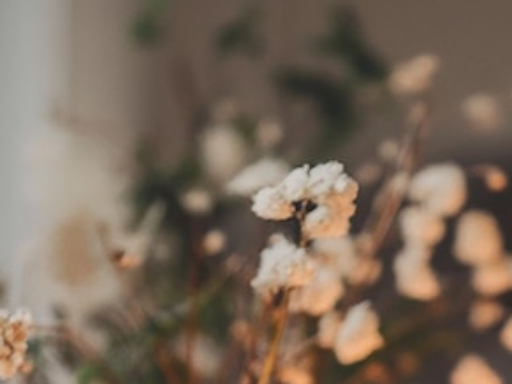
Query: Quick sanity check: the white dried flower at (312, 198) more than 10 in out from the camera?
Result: Yes.
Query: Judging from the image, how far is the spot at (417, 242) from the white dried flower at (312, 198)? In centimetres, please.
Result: Roughly 12.7 cm.
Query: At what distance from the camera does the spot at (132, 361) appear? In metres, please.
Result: Roughly 0.937 m.
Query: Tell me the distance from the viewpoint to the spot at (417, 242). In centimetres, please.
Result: Roughly 88.6 cm.
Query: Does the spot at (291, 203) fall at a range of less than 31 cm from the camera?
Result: No.
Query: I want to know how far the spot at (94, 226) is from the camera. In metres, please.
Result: Roughly 0.910 m.
